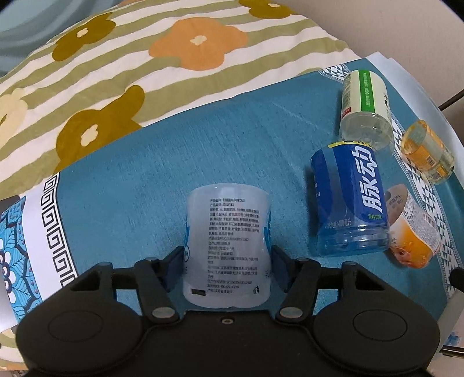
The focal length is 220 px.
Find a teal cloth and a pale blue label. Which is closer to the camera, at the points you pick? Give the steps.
Teal cloth: pixel (180, 151), depth ≈ 19.7 cm
Pale blue label: pixel (228, 246), depth ≈ 11.6 cm
Depths: 11.6 < 19.7
Closer to the camera: pale blue label
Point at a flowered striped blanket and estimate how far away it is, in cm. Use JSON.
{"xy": [145, 58], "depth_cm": 45.6}
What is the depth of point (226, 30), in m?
0.51
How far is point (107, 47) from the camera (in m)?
0.46
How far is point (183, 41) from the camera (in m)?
0.48
